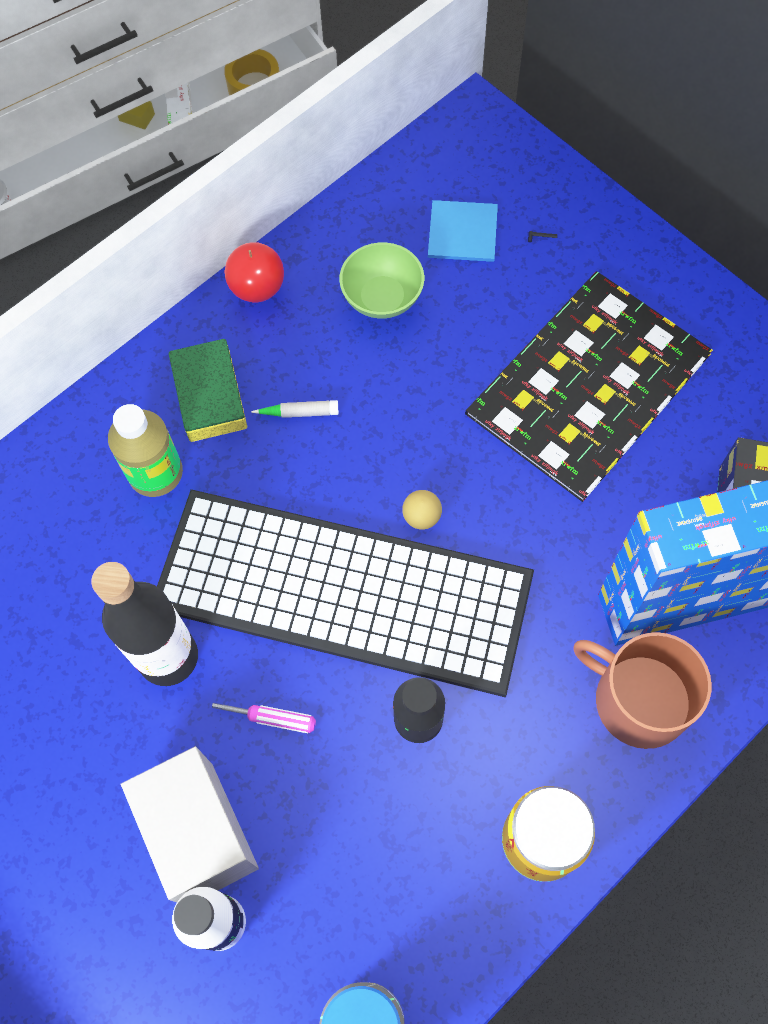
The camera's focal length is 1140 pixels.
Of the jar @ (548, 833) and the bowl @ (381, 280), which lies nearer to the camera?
The jar.
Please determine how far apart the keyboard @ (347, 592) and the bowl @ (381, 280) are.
About 37.0 centimetres.
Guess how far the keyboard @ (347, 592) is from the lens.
About 111.5 centimetres.
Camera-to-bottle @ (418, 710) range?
About 99.0 centimetres.
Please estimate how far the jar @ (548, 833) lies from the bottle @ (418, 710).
About 14.9 centimetres.
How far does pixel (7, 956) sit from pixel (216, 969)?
About 18.7 centimetres.
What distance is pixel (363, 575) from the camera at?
About 112.2 centimetres.
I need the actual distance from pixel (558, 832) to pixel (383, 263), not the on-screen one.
About 64.4 centimetres.
